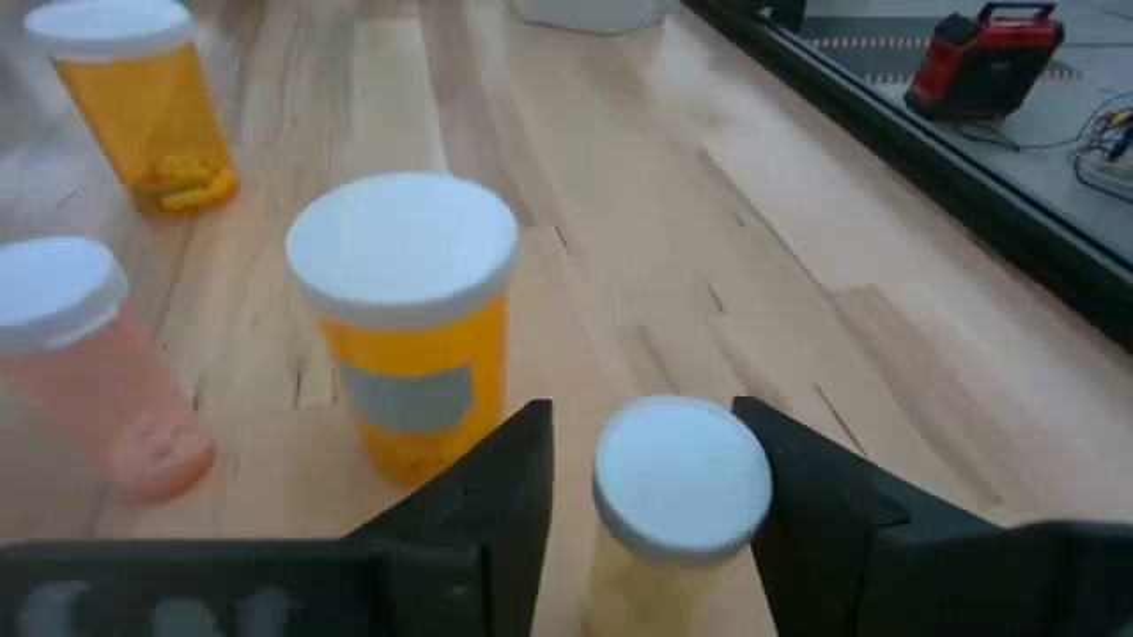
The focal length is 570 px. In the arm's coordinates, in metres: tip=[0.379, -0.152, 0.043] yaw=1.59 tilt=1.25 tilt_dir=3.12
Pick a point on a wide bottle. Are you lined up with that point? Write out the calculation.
Wide bottle: pixel (402, 266)
Where the gripper would land if lowered straight down: (595, 550)
Gap right in the picture ~ -0.046 m
Gap up in the picture ~ 0.020 m
Picture right, in the arm's axes = (cos(yaw), sin(yaw)) = (cos(1.59), sin(1.59)) = (-0.019, 1.000)
Picture up, in the arm's axes = (-sin(yaw), cos(yaw)) = (-1.000, -0.019)
Move = gap right * picture right + gap up * picture up = -0.046 * (-0.019, 1.000) + 0.020 * (-1.000, -0.019) = (-0.019, -0.046) m
Goal = tip + move = (0.379, -0.152) + (-0.019, -0.046) = (0.360, -0.198) m
Distance to move = sqrt((-0.019)**2 + (-0.046)**2) = 0.050 m
Lined up (within 0.02 m)? 0.050 >= 0.02, so no
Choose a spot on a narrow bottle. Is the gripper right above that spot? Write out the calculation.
Narrow bottle: pixel (682, 476)
Where the gripper would land if lowered straight down: (595, 550)
Gap right in the picture ~ 0.005 m
Gap up in the picture ~ -0.021 m (measured parallel to the ground, though from here the point appears above the landing spot)
Picture right, in the arm's axes = (cos(yaw), sin(yaw)) = (cos(1.59), sin(1.59)) = (-0.019, 1.000)
Picture up, in the arm's axes = (-sin(yaw), cos(yaw)) = (-1.000, -0.019)
Move = gap right * picture right + gap up * picture up = 0.005 * (-0.019, 1.000) + (-0.021) * (-1.000, -0.019) = (0.021, 0.005) m
Goal = tip + move = (0.379, -0.152) + (0.021, 0.005) = (0.400, -0.147) m
Distance to move = sqrt(0.021**2 + 0.005**2) = 0.022 m
Lined up (within 0.02 m)? 0.022 >= 0.02, so no
